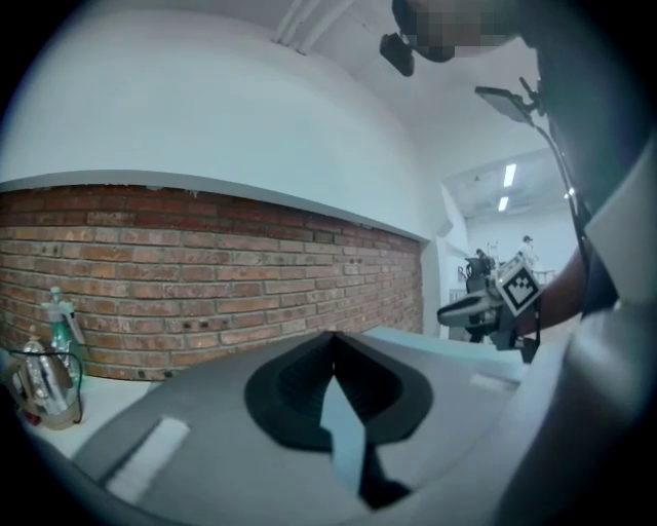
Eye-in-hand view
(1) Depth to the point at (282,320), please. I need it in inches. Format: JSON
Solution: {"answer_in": 23.0}
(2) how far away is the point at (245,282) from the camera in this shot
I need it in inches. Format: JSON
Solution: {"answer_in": 20.4}
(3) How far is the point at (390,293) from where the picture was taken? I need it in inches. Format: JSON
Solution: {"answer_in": 42.6}
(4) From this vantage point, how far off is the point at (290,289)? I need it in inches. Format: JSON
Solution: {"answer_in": 24.4}
